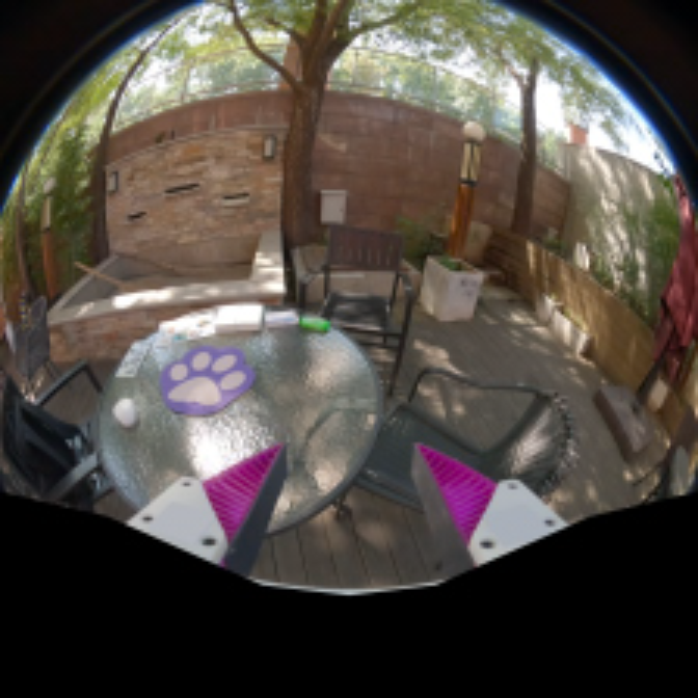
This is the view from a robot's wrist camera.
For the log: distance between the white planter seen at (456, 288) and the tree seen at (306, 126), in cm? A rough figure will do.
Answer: The white planter seen at (456, 288) and the tree seen at (306, 126) are 248 cm apart.
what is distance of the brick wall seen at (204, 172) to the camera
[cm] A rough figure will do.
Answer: The brick wall seen at (204, 172) is at a depth of 239 cm.
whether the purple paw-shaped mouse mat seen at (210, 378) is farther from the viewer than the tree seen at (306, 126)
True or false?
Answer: false
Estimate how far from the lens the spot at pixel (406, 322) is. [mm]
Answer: Measured from the camera, the spot at pixel (406, 322) is 1387 mm away.
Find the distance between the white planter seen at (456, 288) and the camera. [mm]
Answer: In camera coordinates, the white planter seen at (456, 288) has a depth of 2354 mm.
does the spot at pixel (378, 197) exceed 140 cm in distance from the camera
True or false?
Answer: true
